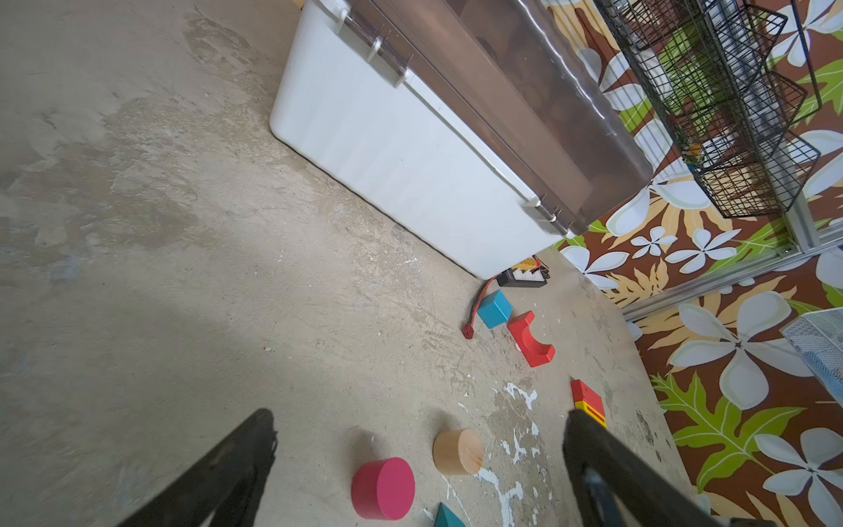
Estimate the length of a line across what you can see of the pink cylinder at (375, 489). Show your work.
Actual size ~ 4.2 cm
Endpoints: (351, 489), (415, 489)
Apparent size = 415 - 351 = 64 px
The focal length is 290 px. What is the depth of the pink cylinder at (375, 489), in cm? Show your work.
Distance from the camera = focal length * actual size / apparent size = 290 * 4.2 / 64 = 19.0 cm
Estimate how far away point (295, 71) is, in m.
0.235
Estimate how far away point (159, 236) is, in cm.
18.6
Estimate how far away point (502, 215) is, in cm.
31.5
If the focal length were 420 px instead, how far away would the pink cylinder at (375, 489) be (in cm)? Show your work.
Distance from the camera = focal length * actual size / apparent size = 420 * 4.2 / 64 = 27.6 cm
